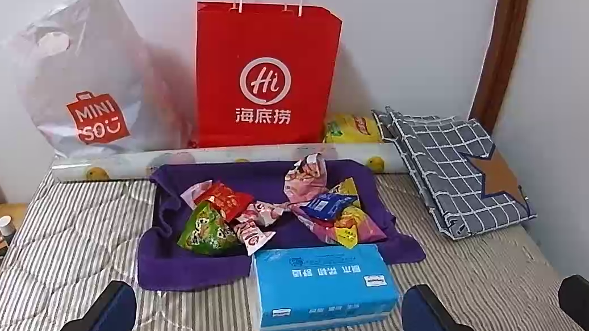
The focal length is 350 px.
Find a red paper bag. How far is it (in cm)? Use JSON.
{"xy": [263, 58], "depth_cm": 53.4}
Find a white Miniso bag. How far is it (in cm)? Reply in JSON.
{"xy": [90, 86], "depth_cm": 46.6}
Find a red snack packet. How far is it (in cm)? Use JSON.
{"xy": [229, 201], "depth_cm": 47.3}
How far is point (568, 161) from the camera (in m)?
0.53
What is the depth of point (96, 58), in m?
0.43
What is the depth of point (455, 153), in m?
0.65
